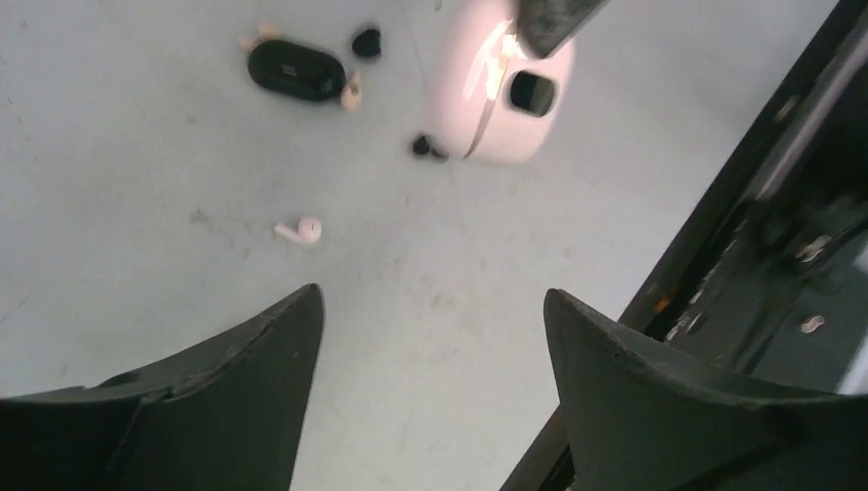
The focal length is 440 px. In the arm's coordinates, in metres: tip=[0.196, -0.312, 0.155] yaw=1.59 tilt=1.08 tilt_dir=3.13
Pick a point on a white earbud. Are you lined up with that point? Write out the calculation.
White earbud: pixel (305, 235)
Going straight down, the gripper lands at: (416, 315)
Error right in the image ≈ -0.074 m
Error up in the image ≈ 0.050 m
Image right, in the arm's axes = (cos(yaw), sin(yaw)) = (cos(1.59), sin(1.59)) = (-0.019, 1.000)
Image up, in the arm's axes = (-sin(yaw), cos(yaw)) = (-1.000, -0.019)
Move = error right · image right + error up · image up = -0.074 · (-0.019, 1.000) + 0.050 · (-1.000, -0.019) = (-0.049, -0.075) m
New position = tip + move = (0.196, -0.312) + (-0.049, -0.075) = (0.147, -0.387) m
Distance to move = √((-0.049)² + (-0.075)²) = 0.090 m
Lined up (within 0.02 m)? 0.090 ≥ 0.02, so no
